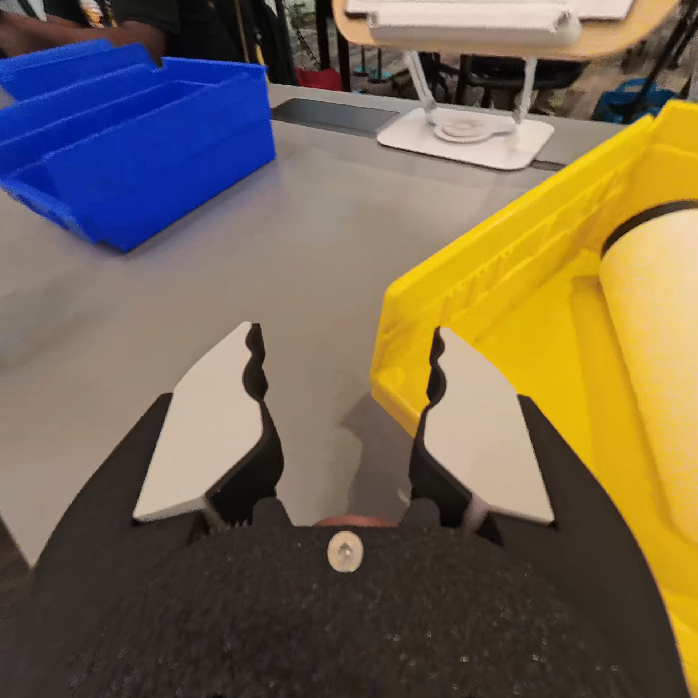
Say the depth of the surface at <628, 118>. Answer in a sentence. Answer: The distance from the camera to the surface at <628, 118> is 125.0cm.
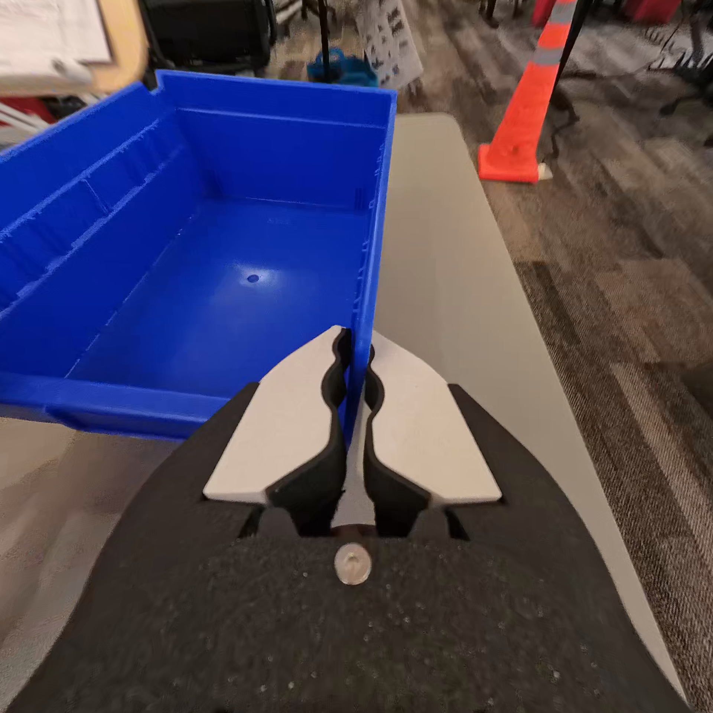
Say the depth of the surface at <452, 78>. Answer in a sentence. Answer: The distance from the camera to the surface at <452, 78> is 228.0cm.
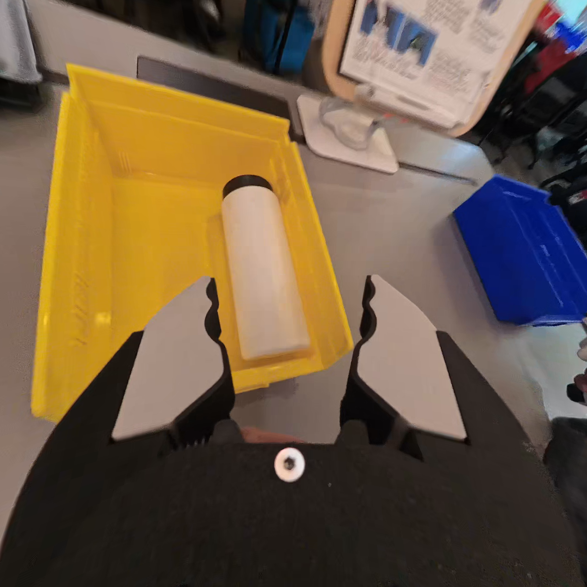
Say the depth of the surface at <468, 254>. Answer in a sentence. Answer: The distance from the camera to the surface at <468, 254> is 53.4cm.
